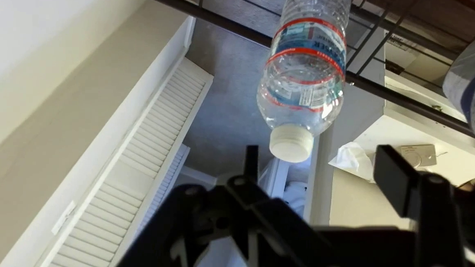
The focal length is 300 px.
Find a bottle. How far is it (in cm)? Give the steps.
Location: (309, 65)
Edge pixels: (265, 64), (345, 71)
Size in pixels = sqrt((345 - 265)^2 + (71 - 64)^2) = 80 px
Actual size: about 5.8 cm
Depth = focal length * actual size / size in pixels = 300 * 5.8 / 80 = 21.8 cm
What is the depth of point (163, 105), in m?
1.663
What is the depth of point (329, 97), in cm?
20.4
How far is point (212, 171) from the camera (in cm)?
319.7
